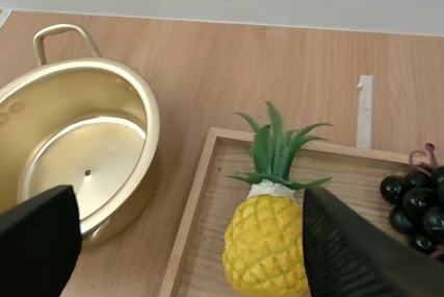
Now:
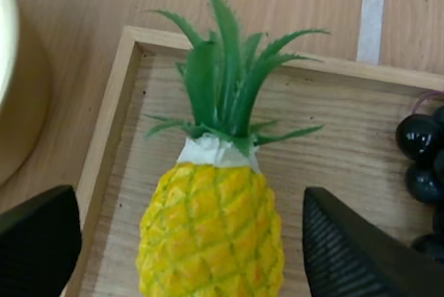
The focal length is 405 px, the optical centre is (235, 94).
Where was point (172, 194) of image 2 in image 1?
[246, 211]
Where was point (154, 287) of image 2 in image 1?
[237, 262]
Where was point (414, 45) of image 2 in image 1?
[393, 140]
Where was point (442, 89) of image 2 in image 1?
[408, 162]
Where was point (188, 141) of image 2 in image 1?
[254, 185]
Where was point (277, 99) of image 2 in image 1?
[305, 172]
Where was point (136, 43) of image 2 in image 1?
[217, 137]
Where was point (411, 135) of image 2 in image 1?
[388, 188]
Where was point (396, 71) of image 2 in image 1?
[378, 152]
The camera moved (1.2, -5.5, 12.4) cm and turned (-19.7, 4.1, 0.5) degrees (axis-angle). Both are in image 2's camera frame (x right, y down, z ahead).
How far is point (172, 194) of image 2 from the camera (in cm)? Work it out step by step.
Same point in image 1: (246, 211)
Lens distortion: small
Corrected for the turn = (246, 211) rotated by (19.7, -4.1, -0.5) degrees = (217, 69)
Shift in y = 69 − 194 = -125 px
Pixels from centre = 69 − 94 = -25 px
Depth = (focal length × move down − pixels from centre × move ahead) ÷ shift = (405 × (-5.5) − (-25) × 12.4) ÷ (-125) = (-2227.5 − (-310)) ÷ (-125) = -1917.5 ÷ (-125) = 15.3 cm
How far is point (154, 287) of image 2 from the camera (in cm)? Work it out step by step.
Same point in image 1: (237, 262)
Lens distortion: small
Corrected for the turn = (237, 262) rotated by (19.7, -4.1, -0.5) degrees = (209, 114)
Shift in y = 114 − 287 = -173 px
Pixels from centre = 114 − 94 = 20 px
Depth = (focal length × move down − pixels from centre × move ahead) ÷ shift = (405 × (-5.5) − 20 × 12.4) ÷ (-173) = (-2227.5 − 248) ÷ (-173) = -2475.5 ÷ (-173) = 14.3 cm
